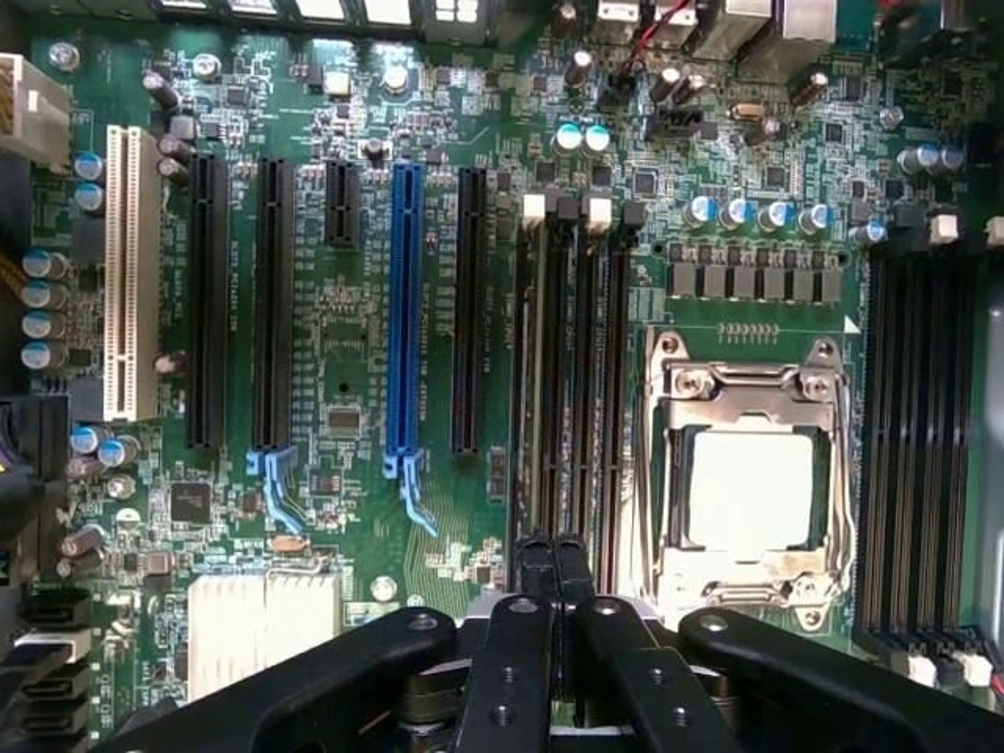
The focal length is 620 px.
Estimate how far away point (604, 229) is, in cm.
19.1
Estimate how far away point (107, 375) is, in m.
0.18
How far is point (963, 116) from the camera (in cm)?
21.7
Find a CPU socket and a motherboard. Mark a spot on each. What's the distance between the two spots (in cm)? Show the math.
CPU socket: at (744, 474), depth ≈ 20.6 cm
Motherboard: at (385, 309), depth ≈ 20.1 cm
Difference across the image ≈ 13.1 cm
Depth difference = 20.6 − 20.1 = 0.5 cm
Total distance = √(difference across the image² + depth difference²) = √(13.1² + 0.5²) = 13.1 cm
